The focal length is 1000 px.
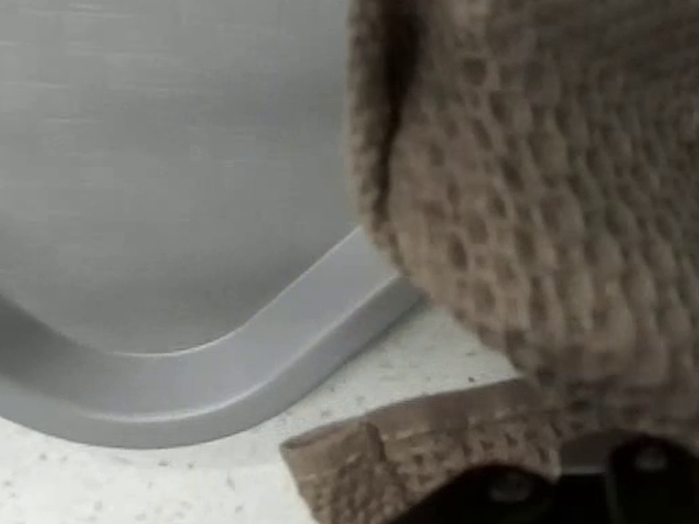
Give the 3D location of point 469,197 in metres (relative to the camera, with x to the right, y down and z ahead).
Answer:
(0.016, -0.008, 0.130)

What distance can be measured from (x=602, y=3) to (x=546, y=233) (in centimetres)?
3.3

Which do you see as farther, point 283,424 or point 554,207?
point 283,424

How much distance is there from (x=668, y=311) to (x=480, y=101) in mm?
36

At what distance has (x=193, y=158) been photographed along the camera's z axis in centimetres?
24.9

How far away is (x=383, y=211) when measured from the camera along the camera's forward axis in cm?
14.1

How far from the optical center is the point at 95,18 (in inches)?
9.16

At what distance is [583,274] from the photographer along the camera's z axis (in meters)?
0.124

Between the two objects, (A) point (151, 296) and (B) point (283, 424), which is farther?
(B) point (283, 424)

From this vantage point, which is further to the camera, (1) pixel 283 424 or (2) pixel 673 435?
(1) pixel 283 424

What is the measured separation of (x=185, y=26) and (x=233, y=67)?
1.3 cm

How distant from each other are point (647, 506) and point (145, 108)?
0.172 metres

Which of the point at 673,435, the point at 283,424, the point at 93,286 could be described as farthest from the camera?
the point at 283,424

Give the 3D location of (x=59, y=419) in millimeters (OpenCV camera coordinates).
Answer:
(-73, 41, 270)

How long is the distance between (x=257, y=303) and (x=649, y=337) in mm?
160

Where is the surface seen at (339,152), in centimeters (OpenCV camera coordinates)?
(-0.2, -2.7, 24.8)

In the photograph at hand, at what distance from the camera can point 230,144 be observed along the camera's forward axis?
24.7 cm

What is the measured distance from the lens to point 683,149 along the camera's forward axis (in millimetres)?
139

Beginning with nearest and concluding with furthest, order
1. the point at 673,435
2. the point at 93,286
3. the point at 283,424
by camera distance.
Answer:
the point at 673,435, the point at 93,286, the point at 283,424

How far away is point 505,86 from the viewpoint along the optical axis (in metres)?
0.129

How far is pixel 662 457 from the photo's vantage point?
4.55 inches

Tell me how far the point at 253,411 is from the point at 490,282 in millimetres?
151

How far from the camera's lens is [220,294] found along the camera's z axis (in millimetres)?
268
